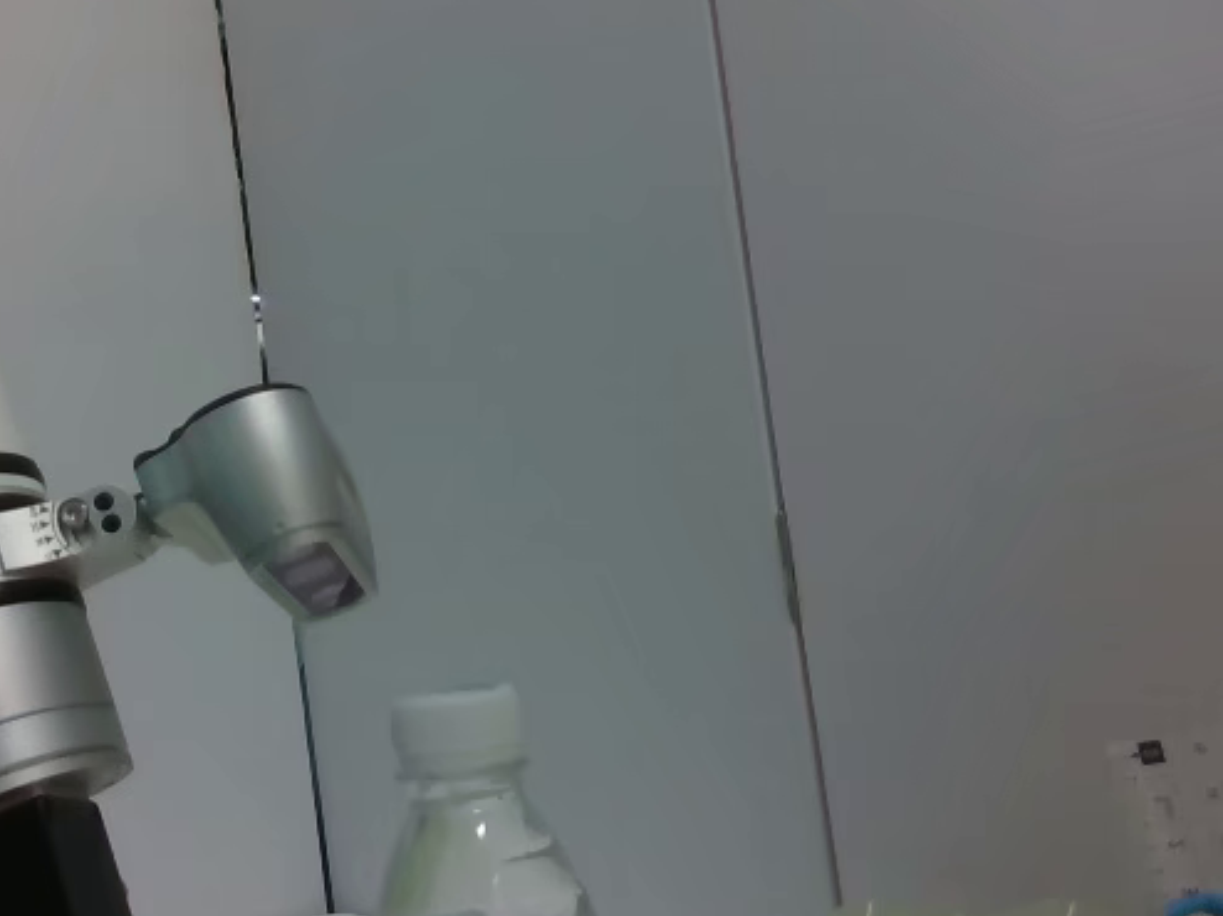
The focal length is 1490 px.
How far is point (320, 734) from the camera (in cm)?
93.3
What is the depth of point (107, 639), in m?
0.876
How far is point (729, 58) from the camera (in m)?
0.640
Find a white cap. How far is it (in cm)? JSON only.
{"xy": [461, 734], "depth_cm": 34.8}
